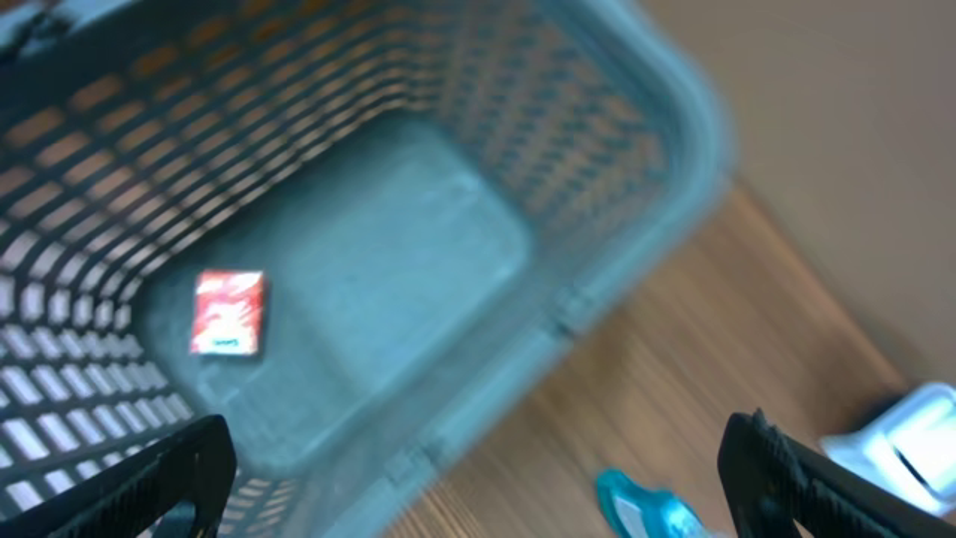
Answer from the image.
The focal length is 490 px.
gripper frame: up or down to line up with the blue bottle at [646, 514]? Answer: Down
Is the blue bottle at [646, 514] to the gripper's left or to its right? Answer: Right
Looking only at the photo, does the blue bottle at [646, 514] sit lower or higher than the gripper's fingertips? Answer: Lower
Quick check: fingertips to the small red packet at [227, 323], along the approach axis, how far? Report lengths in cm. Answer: 29.1 cm
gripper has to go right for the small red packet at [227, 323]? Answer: No
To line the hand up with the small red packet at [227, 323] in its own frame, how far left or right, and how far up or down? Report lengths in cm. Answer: Left by 22.3 cm, down by 15.8 cm
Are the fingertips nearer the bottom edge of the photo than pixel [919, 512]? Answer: No
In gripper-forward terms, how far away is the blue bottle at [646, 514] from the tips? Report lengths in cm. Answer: 19.5 cm
